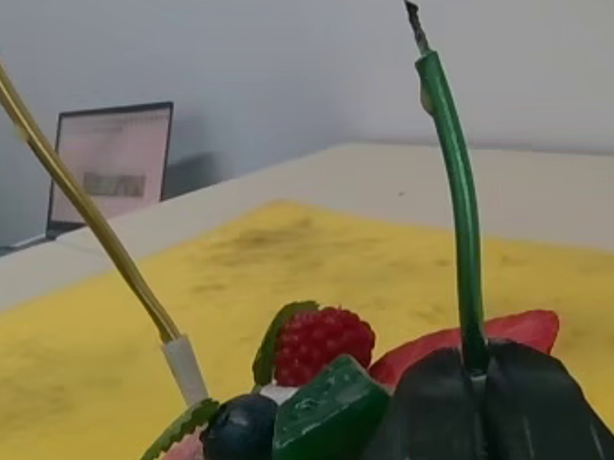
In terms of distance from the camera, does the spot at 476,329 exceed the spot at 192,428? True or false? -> false
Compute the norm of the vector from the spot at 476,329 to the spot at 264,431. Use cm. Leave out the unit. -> 4.0
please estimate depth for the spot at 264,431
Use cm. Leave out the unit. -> 11.3
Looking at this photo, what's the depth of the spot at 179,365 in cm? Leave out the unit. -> 14.4
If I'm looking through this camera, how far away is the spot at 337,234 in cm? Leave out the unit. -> 49.7
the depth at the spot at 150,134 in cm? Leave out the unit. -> 114.6
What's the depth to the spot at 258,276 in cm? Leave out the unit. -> 44.4
